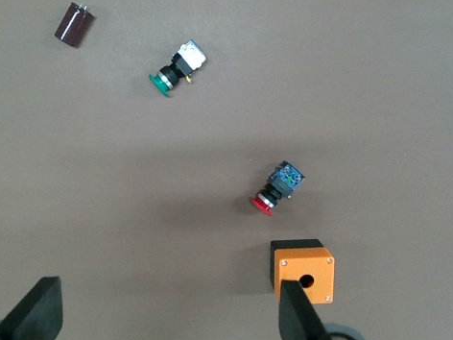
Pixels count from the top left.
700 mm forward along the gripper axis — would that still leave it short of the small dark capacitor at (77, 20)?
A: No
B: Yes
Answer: A
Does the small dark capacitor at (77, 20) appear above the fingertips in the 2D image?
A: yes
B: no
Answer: A
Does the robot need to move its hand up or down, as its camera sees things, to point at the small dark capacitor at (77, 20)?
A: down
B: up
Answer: B
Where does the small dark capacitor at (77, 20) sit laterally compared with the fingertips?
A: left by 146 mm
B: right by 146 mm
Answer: A
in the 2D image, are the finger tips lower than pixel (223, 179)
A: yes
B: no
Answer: A
